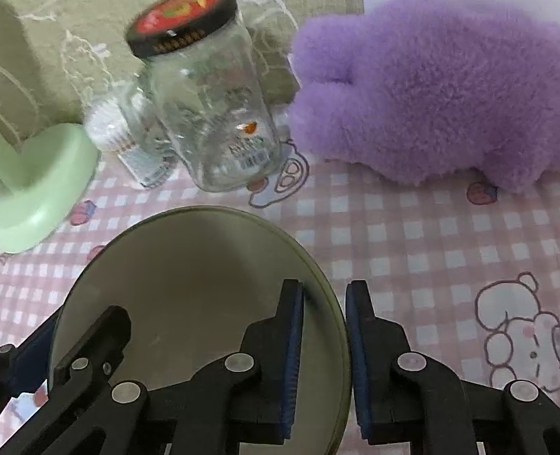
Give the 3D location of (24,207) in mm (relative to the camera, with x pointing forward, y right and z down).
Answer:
(313, -269, -15)

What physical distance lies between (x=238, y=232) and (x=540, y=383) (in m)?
0.19

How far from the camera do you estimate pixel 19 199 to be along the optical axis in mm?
321

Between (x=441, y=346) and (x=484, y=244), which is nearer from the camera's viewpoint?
(x=441, y=346)

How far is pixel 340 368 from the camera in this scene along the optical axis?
0.313 feet

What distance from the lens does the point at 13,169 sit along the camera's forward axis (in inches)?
12.40

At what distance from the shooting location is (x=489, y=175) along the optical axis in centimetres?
22.3

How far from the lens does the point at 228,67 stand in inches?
7.98

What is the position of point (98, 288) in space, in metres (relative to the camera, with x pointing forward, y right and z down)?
(0.139, -0.077, 0.026)

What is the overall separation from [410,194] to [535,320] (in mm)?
123

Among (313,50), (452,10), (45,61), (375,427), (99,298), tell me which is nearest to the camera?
(375,427)

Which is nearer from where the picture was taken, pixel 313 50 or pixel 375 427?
pixel 375 427

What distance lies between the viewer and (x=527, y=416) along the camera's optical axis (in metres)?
0.05

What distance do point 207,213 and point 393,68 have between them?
0.495 feet

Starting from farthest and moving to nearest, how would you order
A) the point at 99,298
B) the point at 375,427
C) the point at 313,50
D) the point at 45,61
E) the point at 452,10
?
the point at 45,61 → the point at 313,50 → the point at 452,10 → the point at 99,298 → the point at 375,427

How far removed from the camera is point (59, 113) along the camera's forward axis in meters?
0.38

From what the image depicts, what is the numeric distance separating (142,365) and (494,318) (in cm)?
19.3

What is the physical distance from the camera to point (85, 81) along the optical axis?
339mm

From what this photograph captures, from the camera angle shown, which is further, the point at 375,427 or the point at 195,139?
the point at 195,139

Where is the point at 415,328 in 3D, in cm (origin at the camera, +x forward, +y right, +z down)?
(19.8, 7.8, 6.1)

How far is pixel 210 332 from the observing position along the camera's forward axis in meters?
0.15

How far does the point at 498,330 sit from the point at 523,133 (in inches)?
4.94

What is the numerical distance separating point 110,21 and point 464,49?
0.30 metres
